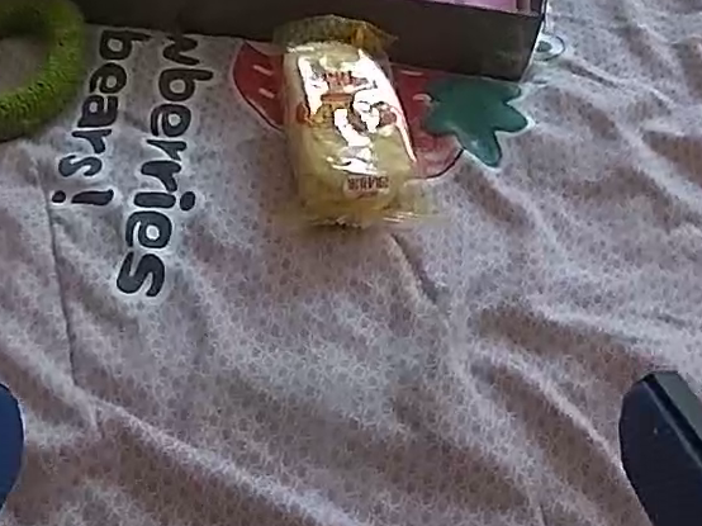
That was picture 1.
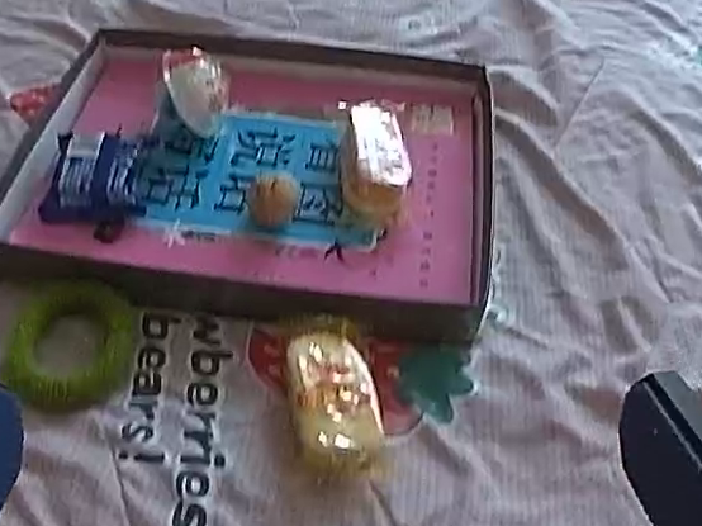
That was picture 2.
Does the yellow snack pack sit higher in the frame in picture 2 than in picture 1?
No.

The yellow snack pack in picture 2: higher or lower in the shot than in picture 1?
Lower.

